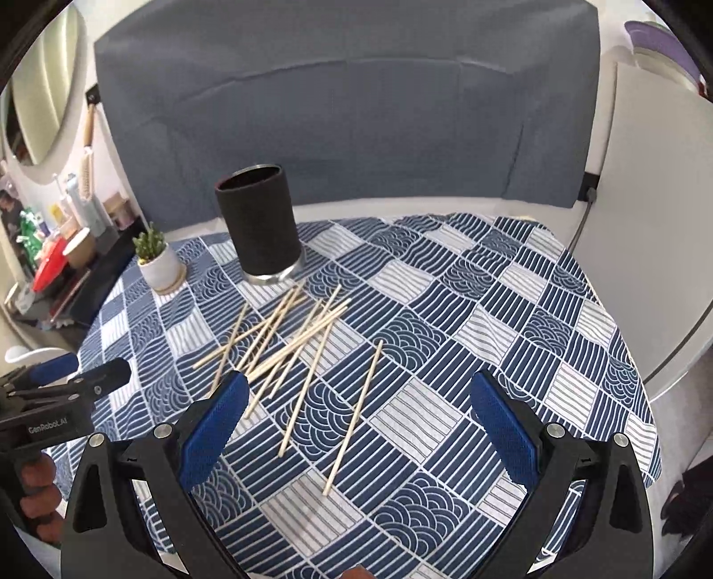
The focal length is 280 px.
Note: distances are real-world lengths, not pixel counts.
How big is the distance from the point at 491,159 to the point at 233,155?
55.5 centimetres

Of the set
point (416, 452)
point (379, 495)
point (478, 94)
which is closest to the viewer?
point (379, 495)

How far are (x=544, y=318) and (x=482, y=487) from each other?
0.256m

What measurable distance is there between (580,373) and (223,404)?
0.397m

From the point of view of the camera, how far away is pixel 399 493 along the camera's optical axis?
209 millimetres

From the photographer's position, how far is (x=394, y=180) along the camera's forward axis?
1.787 feet

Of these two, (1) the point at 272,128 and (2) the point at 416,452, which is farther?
(1) the point at 272,128

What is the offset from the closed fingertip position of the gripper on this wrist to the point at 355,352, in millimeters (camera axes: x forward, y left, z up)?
(198, 1, -31)

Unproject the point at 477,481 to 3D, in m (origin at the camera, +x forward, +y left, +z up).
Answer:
(0.207, -0.121, -0.183)

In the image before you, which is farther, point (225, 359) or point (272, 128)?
point (272, 128)

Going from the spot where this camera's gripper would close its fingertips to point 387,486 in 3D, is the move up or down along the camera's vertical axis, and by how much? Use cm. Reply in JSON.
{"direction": "down", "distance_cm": 14.4}

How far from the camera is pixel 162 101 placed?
358 millimetres

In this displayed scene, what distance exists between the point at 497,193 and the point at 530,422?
629mm

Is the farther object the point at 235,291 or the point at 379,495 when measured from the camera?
the point at 235,291

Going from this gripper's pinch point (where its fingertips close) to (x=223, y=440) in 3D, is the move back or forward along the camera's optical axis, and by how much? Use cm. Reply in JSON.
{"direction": "back", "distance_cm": 4.9}

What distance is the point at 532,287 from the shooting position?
1.234 ft

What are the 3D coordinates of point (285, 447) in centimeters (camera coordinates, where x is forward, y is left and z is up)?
(24.6, 7.2, -15.6)

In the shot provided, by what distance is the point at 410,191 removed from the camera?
56.5 centimetres

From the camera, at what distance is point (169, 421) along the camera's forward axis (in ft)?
0.854

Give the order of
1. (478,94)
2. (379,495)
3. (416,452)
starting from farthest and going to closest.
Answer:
(478,94) → (416,452) → (379,495)

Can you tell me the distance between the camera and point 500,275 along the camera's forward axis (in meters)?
0.395

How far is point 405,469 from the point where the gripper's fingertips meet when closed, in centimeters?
17.0

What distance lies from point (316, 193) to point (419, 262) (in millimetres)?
287

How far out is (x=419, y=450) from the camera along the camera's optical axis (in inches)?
9.41

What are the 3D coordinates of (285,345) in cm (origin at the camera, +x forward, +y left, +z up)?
(32.7, 8.6, -6.0)

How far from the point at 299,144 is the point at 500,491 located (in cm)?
62.8

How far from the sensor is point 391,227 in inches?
19.95
